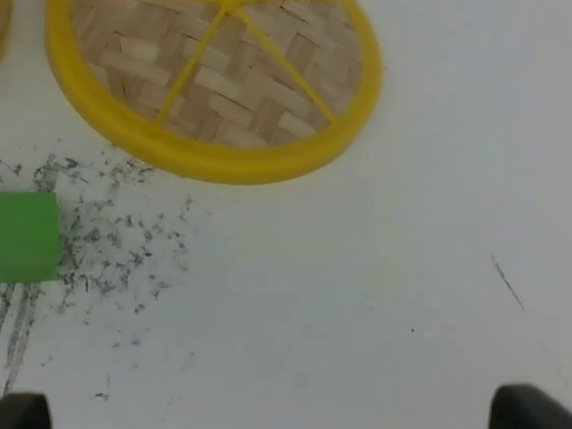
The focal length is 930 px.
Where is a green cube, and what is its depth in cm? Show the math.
Position in the image: (22, 219)
Edges: (23, 192), (23, 283)
Size in the image = 283 - 192 = 91 px
Real size: about 4.6 cm
Depth = focal length * real size / size in the image = 930 * 4.6 / 91 = 47.0 cm
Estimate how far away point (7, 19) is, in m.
0.55
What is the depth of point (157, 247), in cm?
51.2
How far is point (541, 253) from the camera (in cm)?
57.5
